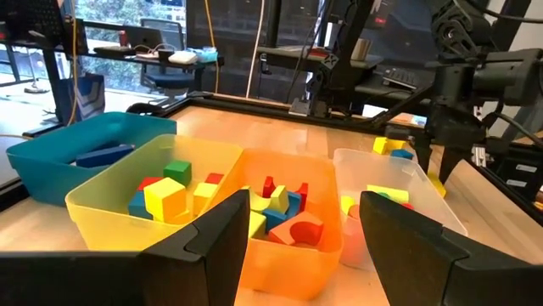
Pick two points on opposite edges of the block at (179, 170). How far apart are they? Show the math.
Real span ≈ 3.6 cm
Endpoints: (167, 165), (191, 176)
Span in the image = √((191 − 167)² + (176 − 165)²) = 26 px
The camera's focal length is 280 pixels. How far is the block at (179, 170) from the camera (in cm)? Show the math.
Depth = focal length × real span ÷ span in the image = 280 × 3.6 ÷ 26 = 38.8 cm
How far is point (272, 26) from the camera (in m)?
1.172
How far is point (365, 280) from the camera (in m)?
0.292
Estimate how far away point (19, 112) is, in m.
2.772
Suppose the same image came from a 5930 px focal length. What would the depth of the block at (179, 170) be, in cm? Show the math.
Depth = focal length × real span ÷ span in the image = 5930 × 3.6 ÷ 26 = 821.1 cm
